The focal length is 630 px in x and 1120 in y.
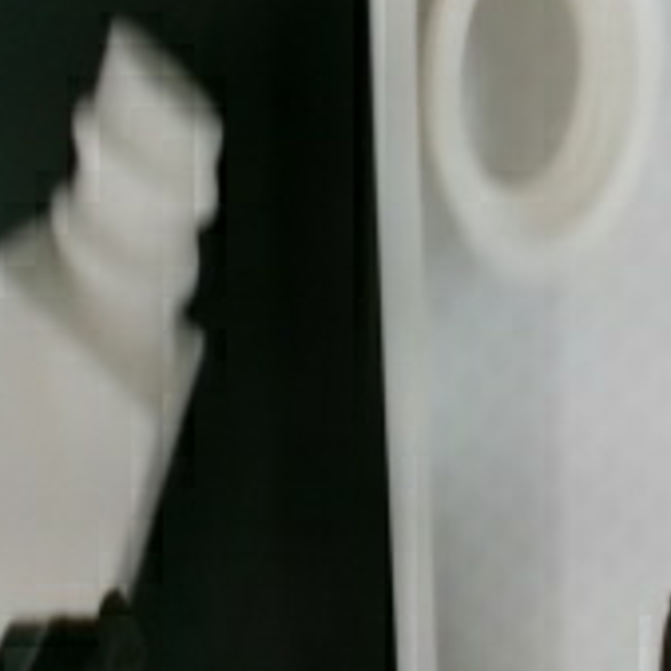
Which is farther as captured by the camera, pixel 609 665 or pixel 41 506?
pixel 609 665

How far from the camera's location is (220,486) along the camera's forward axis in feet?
0.45

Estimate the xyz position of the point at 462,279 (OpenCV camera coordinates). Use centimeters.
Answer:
(2.6, -0.6, 12.7)

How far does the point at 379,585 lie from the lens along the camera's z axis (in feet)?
0.45

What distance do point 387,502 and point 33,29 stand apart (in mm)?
89

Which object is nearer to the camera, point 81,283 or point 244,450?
point 81,283

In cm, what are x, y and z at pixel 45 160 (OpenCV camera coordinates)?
(-5.8, -2.0, 12.9)

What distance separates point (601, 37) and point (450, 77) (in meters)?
0.03

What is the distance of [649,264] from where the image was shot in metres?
0.12

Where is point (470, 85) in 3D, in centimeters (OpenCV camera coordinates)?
(2.6, -2.7, 12.1)

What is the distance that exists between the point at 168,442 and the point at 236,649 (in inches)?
1.21

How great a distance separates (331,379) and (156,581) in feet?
0.15

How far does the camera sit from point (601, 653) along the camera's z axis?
0.14 meters

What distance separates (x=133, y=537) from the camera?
0.362ft

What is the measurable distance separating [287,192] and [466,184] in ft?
0.14

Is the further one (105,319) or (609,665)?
(609,665)

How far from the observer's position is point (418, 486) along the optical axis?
132 mm

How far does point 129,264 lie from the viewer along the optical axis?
0.354 feet

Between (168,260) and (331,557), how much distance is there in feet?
0.17

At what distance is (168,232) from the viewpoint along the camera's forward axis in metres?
0.11

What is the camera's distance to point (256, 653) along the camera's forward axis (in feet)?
0.47
